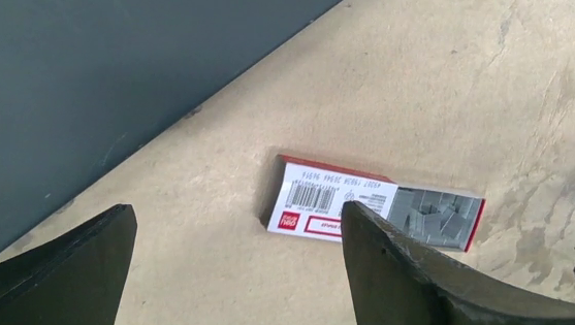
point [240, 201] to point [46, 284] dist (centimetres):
15
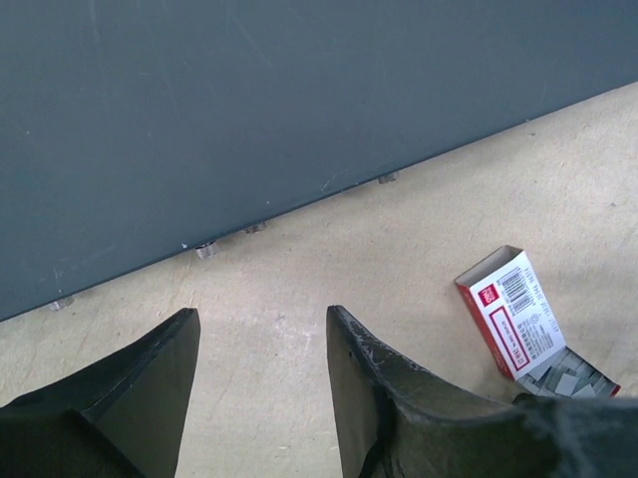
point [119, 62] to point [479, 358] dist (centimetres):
24
